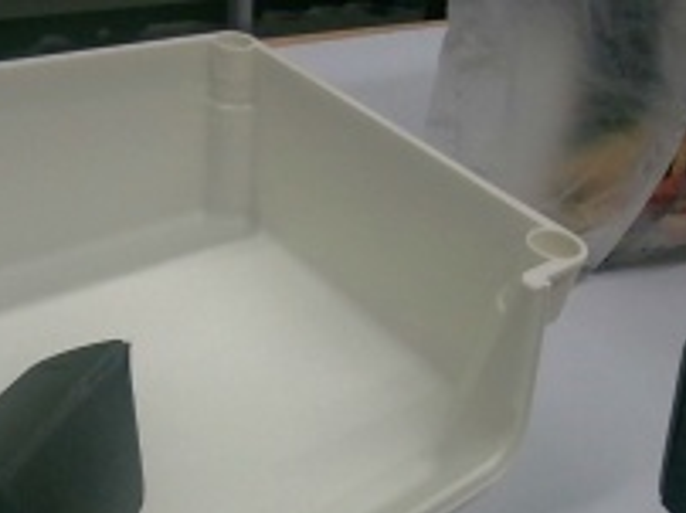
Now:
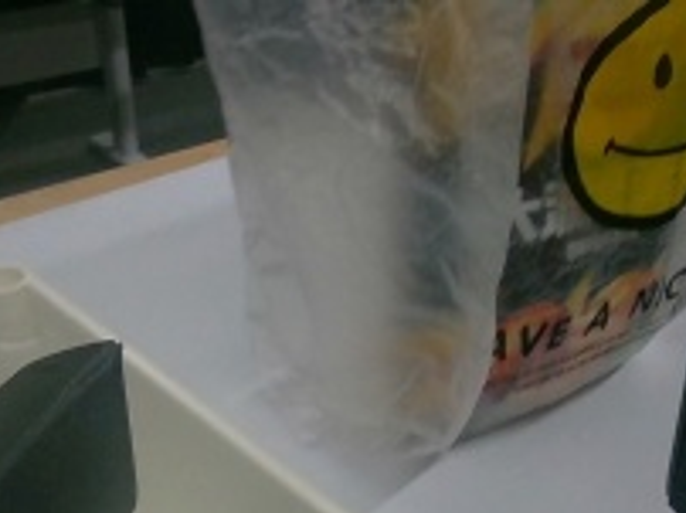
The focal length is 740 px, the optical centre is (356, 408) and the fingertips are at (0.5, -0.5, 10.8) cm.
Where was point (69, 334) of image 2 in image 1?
[286, 100]
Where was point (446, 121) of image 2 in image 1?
out of view
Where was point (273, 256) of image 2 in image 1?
[477, 50]
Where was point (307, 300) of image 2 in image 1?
[504, 89]
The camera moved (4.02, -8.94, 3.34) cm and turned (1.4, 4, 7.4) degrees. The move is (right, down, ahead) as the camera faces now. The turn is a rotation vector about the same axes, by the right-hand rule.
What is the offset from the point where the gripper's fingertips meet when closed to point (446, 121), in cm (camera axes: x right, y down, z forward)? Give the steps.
Same point in image 1: out of view, so can't triangulate
Depth ≈ 20.7 cm
Right of the camera = (x - centre x) × depth / focal length = (446 - 356) × 20.7 / 740 = 2.5 cm
Down from the camera = (y - centre y) × depth / focal length = (121 - 408) × 20.7 / 740 = -8.0 cm
Offset = (right, down, depth) - fingertips = (2.5, -8.0, 20.7) - (0.5, -0.5, 10.8) = (2.0, -7.5, 9.9) cm
Between the fingers? no
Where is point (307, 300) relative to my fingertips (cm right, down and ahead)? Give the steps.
Same point in image 1: (504, 89)
Lens distortion: small
With the camera's turn undone = (504, 89) rotated by (-1.4, -4, -7.4) degrees = (410, 100)
Parallax in y = 100 - 300 = -200 px
Pixels from centre = 100 - 408 = -308 px
Depth = (focal length × move down - pixels from centre × move ahead) / parallax = (740 × (-8.94) - (-308) × 3.34) / (-200) = (-6615.6 - (-1028.72)) / (-200) = -5586.88 / (-200) = 27.9 cm
Right of the camera = (x - centre x) × depth / focal length = (307 - 356) × 27.9 / 740 = -1.8 cm
Down from the camera = (y - centre y) × depth / focal length = (300 - 408) × 27.9 / 740 = -4.1 cm
Offset = (right, down, depth) - fingertips = (-1.8, -4.1, 27.9) - (0.5, -0.5, 10.8) = (-2.3, -3.6, 17.1) cm
Between the fingers? no
